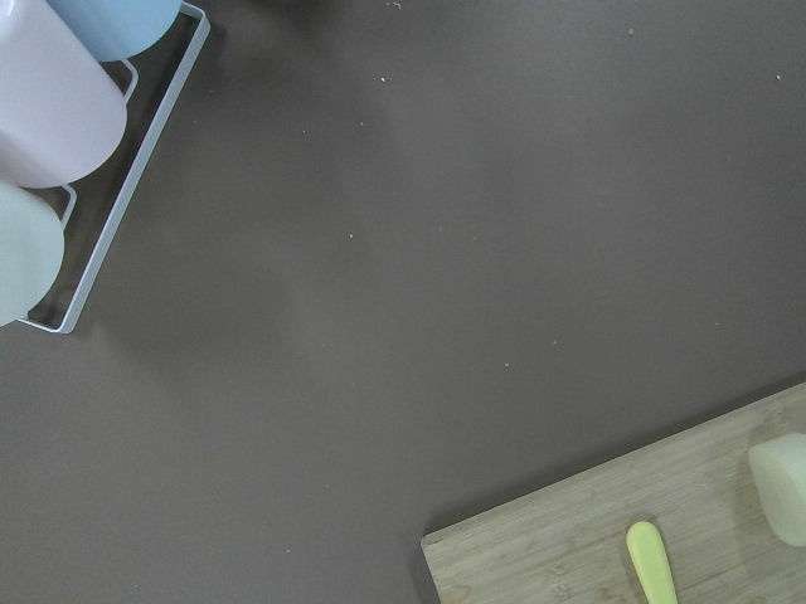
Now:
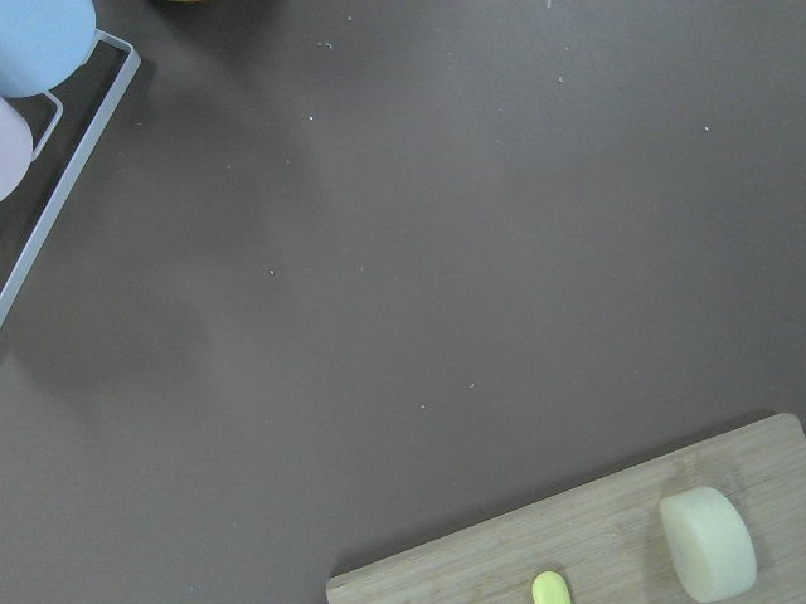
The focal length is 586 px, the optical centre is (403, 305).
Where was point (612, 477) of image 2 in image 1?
[700, 428]
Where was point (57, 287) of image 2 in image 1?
[141, 257]
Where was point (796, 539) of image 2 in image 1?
out of view
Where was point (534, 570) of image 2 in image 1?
[626, 521]
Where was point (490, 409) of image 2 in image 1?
[574, 365]
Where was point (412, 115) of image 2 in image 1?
[484, 73]
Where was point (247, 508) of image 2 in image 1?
[340, 470]
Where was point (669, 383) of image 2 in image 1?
[750, 334]
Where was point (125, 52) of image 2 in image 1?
[195, 18]
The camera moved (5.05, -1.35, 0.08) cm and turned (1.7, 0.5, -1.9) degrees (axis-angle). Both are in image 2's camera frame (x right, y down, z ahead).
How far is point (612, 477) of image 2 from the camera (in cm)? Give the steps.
Same point in image 1: (700, 428)
Lens distortion: small
With the camera's turn undone = (700, 428) rotated by (-1.7, -0.5, 1.9) degrees = (691, 455)
Shift in x = 691 − 612 = 79 px
Pixels from centre = 691 − 403 = 288 px
Depth = (focal length × move right − pixels from centre × move ahead) / shift = (586 × 5.05 − 288 × 0.08) / 79 = (2959.3 − 23.04) / 79 = 2936.26 / 79 = 37.2 cm
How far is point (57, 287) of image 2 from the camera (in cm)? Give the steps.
Same point in image 1: (141, 257)
Lens distortion: small
With the camera's turn undone = (141, 257) rotated by (-1.7, -0.5, 1.9) degrees = (137, 266)
Shift in x = 137 − 57 = 80 px
Pixels from centre = 137 − 403 = -266 px
Depth = (focal length × move right − pixels from centre × move ahead) / shift = (586 × 5.05 − (-266) × 0.08) / 80 = (2959.3 − (-21.28)) / 80 = 2980.58 / 80 = 37.3 cm
